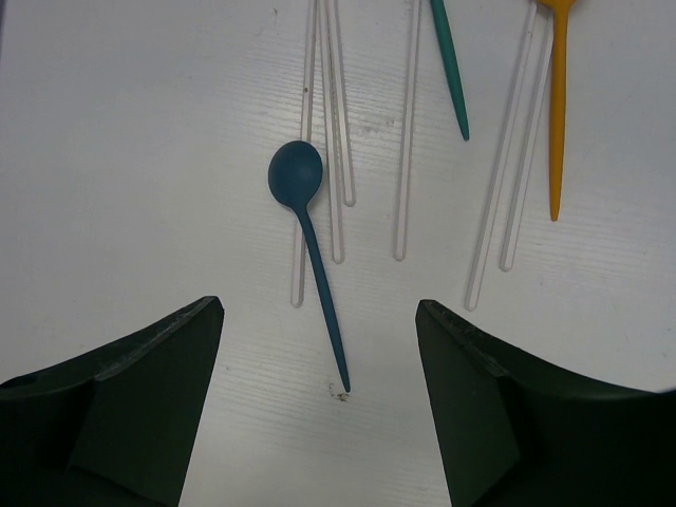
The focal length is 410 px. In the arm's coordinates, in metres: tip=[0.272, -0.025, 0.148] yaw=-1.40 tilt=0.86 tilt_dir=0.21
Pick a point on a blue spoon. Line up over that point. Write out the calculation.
Blue spoon: pixel (297, 171)
Going straight down, the gripper lands at: (334, 280)
Error right in the image ≈ -0.023 m
Error up in the image ≈ 0.070 m
Image right, in the arm's axes = (cos(yaw), sin(yaw)) = (cos(-1.40), sin(-1.40)) = (0.170, -0.985)
Image up, in the arm's axes = (-sin(yaw), cos(yaw)) = (0.985, 0.170)
Move = error right × image right + error up × image up = -0.023 × (0.170, -0.985) + 0.070 × (0.985, 0.170) = (0.065, 0.035) m
Target = tip + move = (0.272, -0.025) + (0.065, 0.035) = (0.337, 0.010) m
Distance to move = √(0.065² + 0.035²) = 0.074 m
Lined up before the move (within 0.02 m)? 0.074 ≥ 0.02, so no
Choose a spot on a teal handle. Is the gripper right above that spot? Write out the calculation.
Teal handle: pixel (311, 238)
Going straight down, the gripper lands at: (334, 280)
Error right in the image ≈ -0.016 m
Error up in the image ≈ 0.028 m
Image right, in the arm's axes = (cos(yaw), sin(yaw)) = (cos(-1.40), sin(-1.40)) = (0.170, -0.985)
Image up, in the arm's axes = (-sin(yaw), cos(yaw)) = (0.985, 0.170)
Move = error right × image right + error up × image up = -0.016 × (0.170, -0.985) + 0.028 × (0.985, 0.170) = (0.025, 0.021) m
Target = tip + move = (0.272, -0.025) + (0.025, 0.021) = (0.297, -0.004) m
Distance to move = √(0.025² + 0.021²) = 0.033 m
Lined up (within 0.02 m)? 0.033 ≥ 0.02, so no
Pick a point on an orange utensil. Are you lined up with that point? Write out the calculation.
Orange utensil: pixel (555, 171)
Going straight down, the gripper lands at: (334, 280)
Error right in the image ≈ 0.143 m
Error up in the image ≈ 0.073 m
Image right, in the arm's axes = (cos(yaw), sin(yaw)) = (cos(-1.40), sin(-1.40)) = (0.170, -0.985)
Image up, in the arm's axes = (-sin(yaw), cos(yaw)) = (0.985, 0.170)
Move = error right × image right + error up × image up = 0.143 × (0.170, -0.985) + 0.073 × (0.985, 0.170) = (0.096, -0.128) m
Target = tip + move = (0.272, -0.025) + (0.096, -0.128) = (0.368, -0.153) m
Distance to move = √(0.096² + (-0.128)²) = 0.160 m
Lined up (within 0.02 m)? 0.160 ≥ 0.02, so no
